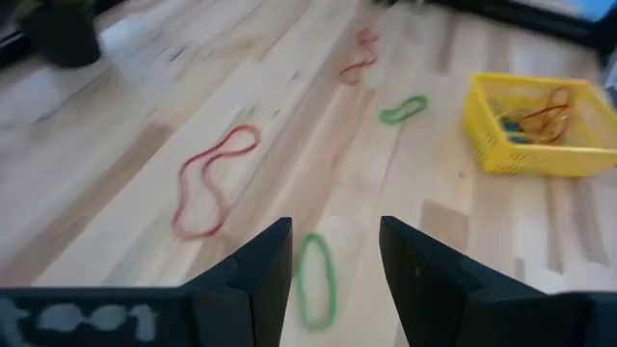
Moving forward 600 mm along where it's aimed, does the hand stay short of the bin @ x=540, y=125? True or false?
Answer: false
How should I move, left or right, to get my gripper in line with the bin @ x=540, y=125?
Answer: right
